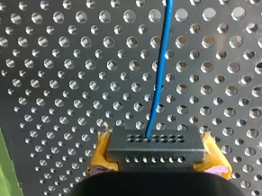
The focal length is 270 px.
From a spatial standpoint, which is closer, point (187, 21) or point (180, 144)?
point (180, 144)

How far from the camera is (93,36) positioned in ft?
0.746

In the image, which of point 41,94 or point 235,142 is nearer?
point 235,142

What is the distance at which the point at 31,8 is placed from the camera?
231mm

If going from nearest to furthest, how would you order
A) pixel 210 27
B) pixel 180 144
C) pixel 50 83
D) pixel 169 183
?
1. pixel 169 183
2. pixel 180 144
3. pixel 210 27
4. pixel 50 83

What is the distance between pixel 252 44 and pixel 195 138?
0.106 m

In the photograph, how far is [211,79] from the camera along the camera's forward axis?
8.49 inches

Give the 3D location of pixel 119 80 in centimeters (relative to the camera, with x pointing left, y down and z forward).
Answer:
(1.0, -1.5, 24.0)

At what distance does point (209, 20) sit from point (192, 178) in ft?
0.465

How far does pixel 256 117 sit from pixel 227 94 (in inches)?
1.26

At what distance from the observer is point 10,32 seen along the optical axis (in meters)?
0.250

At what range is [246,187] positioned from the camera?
0.258 m

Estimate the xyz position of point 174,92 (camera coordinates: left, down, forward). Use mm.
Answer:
(-38, -5, 230)

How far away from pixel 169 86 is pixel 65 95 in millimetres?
103

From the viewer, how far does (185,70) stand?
0.718 feet

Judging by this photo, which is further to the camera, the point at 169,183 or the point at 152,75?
the point at 152,75

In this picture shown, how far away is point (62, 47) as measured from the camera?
0.788 feet

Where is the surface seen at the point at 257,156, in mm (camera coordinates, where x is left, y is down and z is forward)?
(-114, 53, 238)

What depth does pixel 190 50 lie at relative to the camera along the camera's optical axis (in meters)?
0.210

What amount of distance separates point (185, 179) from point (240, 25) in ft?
0.473

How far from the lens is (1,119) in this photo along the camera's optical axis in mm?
304

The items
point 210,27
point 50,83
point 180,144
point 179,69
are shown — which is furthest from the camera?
point 50,83
